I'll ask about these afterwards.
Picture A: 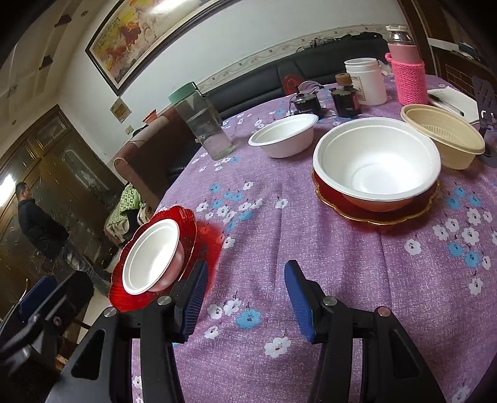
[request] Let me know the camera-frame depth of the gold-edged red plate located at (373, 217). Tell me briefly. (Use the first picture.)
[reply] Looks like 0.152 m.
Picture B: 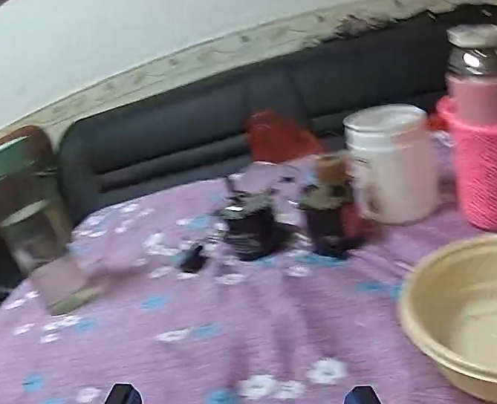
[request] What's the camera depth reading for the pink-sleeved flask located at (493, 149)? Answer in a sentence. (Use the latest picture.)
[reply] The camera is 0.357 m from the pink-sleeved flask located at (493, 149).
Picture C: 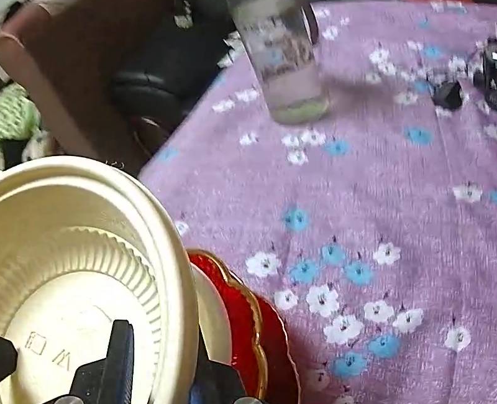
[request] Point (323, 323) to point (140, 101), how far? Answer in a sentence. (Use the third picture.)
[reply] It's about 1.190 m.
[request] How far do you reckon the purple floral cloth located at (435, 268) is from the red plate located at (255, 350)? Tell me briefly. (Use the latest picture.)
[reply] Close to 0.168 m.
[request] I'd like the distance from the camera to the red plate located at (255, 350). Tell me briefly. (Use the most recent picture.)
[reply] 0.152 m.
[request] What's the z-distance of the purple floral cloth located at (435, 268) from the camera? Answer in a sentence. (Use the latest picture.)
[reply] The camera is 0.252 m from the purple floral cloth located at (435, 268).
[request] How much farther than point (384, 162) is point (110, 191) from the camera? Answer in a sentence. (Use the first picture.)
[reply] Point (110, 191) sits 2.497 m further back.
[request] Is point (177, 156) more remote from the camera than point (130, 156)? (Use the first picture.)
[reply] Yes.
